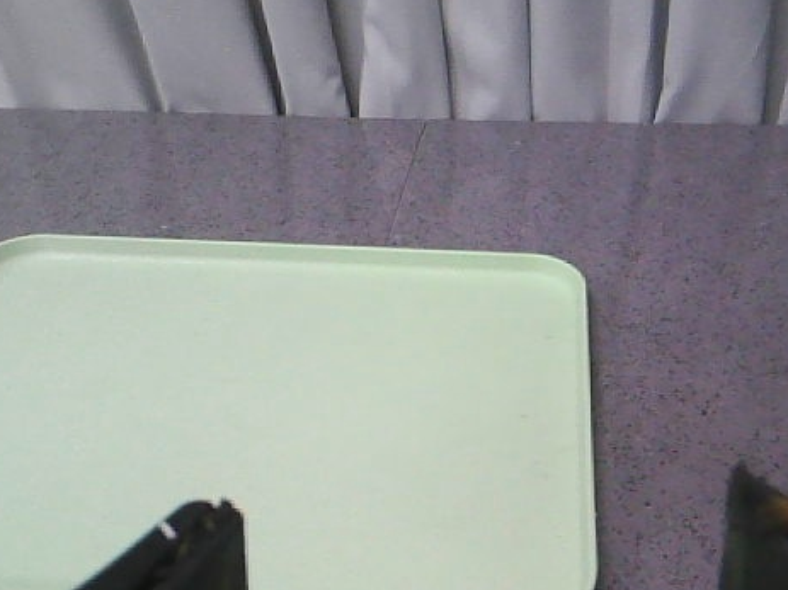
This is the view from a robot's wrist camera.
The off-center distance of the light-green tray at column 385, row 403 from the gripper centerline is 1.7 inches left.
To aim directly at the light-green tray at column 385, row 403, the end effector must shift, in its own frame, down.
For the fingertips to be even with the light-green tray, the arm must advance 10.9 inches.
